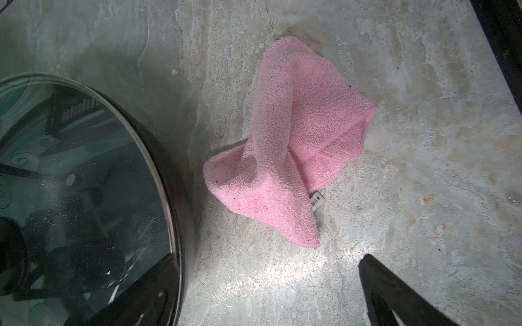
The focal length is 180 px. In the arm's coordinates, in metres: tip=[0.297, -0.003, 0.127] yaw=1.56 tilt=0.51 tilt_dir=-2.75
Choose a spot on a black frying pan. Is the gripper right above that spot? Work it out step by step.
Black frying pan: at (176, 197)
Where the gripper would land: (284, 220)
Offset right in the image ≈ -0.098 m
Offset up in the image ≈ 0.019 m
Image right, in the arm's axes = (cos(yaw), sin(yaw)) = (cos(1.56), sin(1.56)) = (0.011, 1.000)
Image up, in the arm's axes = (-sin(yaw), cos(yaw)) = (-1.000, 0.011)
Move = offset right · image right + offset up · image up = -0.098 · (0.011, 1.000) + 0.019 · (-1.000, 0.011) = (-0.020, -0.098) m
Goal = tip + move = (0.297, -0.003) + (-0.020, -0.098) = (0.277, -0.101) m
Length of the move = √((-0.020)² + (-0.098)²) = 0.100 m
Lined up (within 0.02 m)? 0.100 ≥ 0.02, so no
